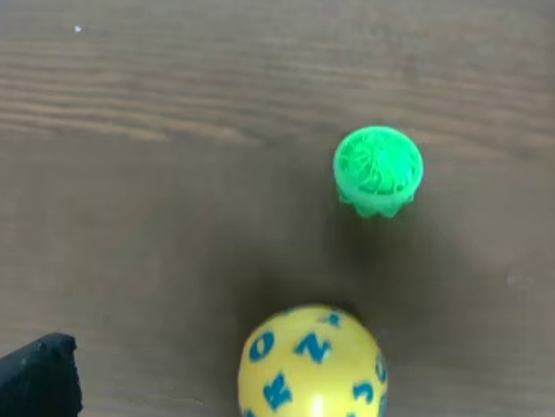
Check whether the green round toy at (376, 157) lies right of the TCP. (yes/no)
yes
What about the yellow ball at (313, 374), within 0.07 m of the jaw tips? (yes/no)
no
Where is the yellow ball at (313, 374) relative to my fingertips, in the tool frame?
left 0.005 m, then down 0.094 m, then forward 0.087 m
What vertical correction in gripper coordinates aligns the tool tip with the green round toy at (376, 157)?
down 0.055 m
